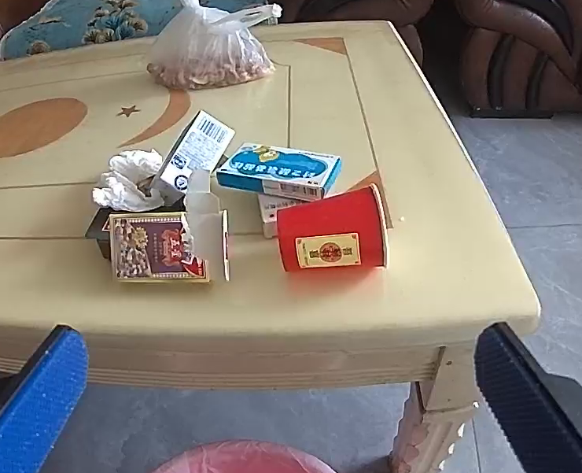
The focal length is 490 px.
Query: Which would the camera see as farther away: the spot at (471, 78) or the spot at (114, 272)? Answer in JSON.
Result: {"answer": "spot at (471, 78)"}
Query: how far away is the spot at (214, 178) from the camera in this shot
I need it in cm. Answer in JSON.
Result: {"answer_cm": 54.1}
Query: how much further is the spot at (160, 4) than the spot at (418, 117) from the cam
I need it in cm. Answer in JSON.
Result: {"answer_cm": 72.7}
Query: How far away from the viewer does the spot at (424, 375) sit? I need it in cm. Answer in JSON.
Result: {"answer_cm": 45.2}
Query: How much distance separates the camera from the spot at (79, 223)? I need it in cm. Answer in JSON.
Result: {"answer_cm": 49.3}
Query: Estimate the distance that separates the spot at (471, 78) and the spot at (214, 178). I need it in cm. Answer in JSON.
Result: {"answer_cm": 119.3}
